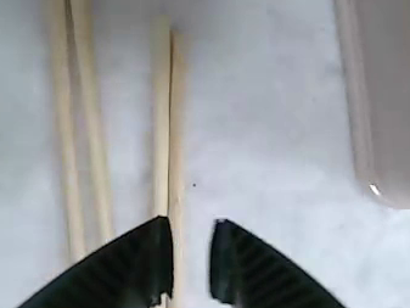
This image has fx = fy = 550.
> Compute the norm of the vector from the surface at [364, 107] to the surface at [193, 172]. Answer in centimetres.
Somewhere around 6.3 cm.
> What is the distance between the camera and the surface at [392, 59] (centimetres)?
Close to 16.5 cm.
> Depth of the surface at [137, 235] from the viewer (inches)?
5.1 in or so.
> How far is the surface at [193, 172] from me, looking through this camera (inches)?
Close to 7.3 in.
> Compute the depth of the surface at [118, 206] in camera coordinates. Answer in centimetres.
The surface at [118, 206] sits about 18.2 cm away.
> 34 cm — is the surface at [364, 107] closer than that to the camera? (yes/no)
Yes.
